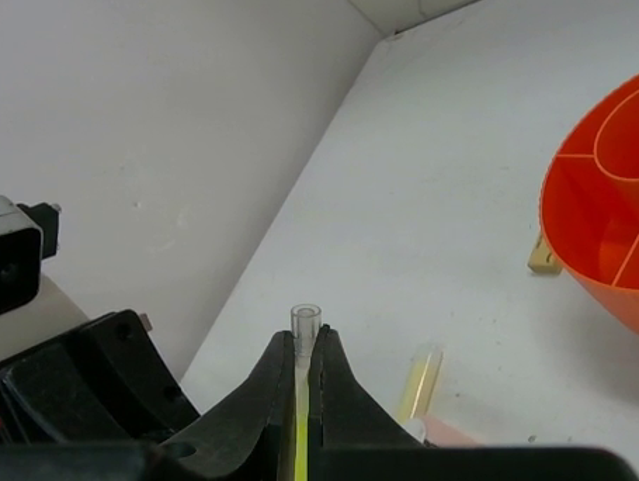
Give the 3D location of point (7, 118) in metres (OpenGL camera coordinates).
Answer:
(-0.377, 0.146, -0.682)

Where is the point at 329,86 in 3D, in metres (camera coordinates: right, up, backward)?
(0.016, 0.241, -0.886)

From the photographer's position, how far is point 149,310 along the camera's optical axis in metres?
0.768

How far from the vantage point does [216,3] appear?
2.614ft

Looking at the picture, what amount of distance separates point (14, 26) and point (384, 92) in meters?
0.470

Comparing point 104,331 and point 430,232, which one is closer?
point 104,331

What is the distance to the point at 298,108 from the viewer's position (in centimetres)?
86.2

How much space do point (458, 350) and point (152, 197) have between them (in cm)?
50.2

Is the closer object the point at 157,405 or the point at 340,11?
the point at 157,405

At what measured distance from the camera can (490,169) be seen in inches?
20.30

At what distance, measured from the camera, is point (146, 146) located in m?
0.760

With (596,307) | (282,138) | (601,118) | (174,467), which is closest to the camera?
(174,467)

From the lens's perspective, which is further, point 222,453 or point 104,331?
point 104,331

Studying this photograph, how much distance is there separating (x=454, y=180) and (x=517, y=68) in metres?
0.141

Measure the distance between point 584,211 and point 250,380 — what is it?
272mm

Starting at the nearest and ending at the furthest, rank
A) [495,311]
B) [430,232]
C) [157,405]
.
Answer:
1. [157,405]
2. [495,311]
3. [430,232]

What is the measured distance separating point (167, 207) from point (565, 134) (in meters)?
0.520

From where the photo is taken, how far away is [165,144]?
30.36 inches

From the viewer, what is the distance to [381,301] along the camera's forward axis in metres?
0.526

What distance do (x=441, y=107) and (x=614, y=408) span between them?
41.9cm

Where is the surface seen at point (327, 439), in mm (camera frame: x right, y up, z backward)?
(1, -27, -75)

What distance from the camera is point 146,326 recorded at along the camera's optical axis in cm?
24.1

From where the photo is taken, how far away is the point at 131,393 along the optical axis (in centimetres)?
20.9
